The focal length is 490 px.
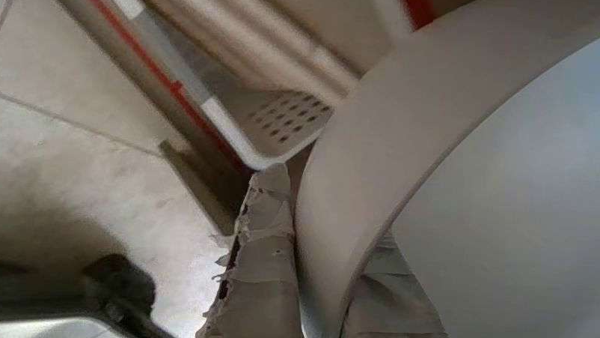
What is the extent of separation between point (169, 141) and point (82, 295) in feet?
0.655

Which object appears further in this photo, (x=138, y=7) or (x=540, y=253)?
(x=138, y=7)

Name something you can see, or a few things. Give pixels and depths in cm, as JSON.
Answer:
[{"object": "dish", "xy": [534, 183], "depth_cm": 14.4}]

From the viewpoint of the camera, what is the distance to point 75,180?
2.033ft

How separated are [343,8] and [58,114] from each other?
17.80 inches

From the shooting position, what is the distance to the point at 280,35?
0.262 m

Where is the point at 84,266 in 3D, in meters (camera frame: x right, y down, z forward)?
(-0.308, 0.139, 0.664)

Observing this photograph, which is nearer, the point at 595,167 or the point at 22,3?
the point at 595,167

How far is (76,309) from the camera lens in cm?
42.3

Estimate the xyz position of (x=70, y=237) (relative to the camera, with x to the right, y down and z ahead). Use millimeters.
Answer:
(-316, 94, 642)

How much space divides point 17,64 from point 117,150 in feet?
0.502

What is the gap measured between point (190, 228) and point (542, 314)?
24.85 inches

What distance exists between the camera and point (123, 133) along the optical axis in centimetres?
62.9

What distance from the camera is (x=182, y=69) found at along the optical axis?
375mm

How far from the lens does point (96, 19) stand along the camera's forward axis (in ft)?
1.551

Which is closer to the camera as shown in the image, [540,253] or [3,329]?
[540,253]

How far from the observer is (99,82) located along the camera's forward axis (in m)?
0.593

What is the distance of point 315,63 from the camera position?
275mm
